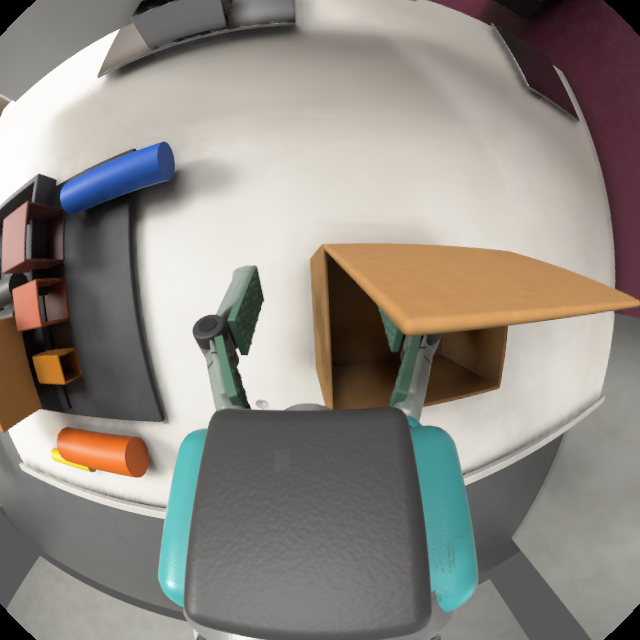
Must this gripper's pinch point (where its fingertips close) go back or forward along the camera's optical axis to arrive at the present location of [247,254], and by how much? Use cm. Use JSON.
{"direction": "forward", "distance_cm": 7.3}

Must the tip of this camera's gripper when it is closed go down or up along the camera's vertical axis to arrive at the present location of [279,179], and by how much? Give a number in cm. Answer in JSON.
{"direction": "up", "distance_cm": 10.8}

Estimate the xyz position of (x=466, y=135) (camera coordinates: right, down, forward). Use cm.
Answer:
(16.7, -21.0, 20.7)

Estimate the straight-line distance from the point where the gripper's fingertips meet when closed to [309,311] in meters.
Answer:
0.087

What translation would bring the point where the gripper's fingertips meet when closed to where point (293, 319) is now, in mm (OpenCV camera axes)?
(-22, 15, 86)

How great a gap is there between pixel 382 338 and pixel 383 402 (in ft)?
0.274

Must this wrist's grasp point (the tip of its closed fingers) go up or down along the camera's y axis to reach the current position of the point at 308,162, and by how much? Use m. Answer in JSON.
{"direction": "up", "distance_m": 0.125}

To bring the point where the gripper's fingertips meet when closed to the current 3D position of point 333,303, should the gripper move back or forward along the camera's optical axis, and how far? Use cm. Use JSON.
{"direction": "forward", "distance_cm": 8.5}

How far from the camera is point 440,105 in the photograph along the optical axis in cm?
19.8

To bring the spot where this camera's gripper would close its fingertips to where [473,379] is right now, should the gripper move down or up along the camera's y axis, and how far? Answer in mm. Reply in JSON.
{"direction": "down", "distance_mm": 61}

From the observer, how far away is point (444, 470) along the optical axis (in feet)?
0.148

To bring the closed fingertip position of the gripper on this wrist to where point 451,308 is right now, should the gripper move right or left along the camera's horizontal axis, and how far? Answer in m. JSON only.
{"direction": "right", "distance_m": 0.023}

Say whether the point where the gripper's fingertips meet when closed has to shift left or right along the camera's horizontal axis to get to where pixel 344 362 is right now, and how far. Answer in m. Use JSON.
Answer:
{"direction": "right", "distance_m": 0.023}

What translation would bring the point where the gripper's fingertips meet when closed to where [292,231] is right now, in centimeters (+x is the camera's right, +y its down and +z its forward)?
(-2.2, -6.0, 7.4)

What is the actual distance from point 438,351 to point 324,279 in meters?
0.168

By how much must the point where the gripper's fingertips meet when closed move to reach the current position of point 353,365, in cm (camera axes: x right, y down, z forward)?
(3.1, 5.6, 9.4)

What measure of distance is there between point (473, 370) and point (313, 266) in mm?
155

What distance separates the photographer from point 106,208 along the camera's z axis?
174mm

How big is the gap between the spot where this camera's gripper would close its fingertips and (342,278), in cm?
8.7

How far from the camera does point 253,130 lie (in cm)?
18.9
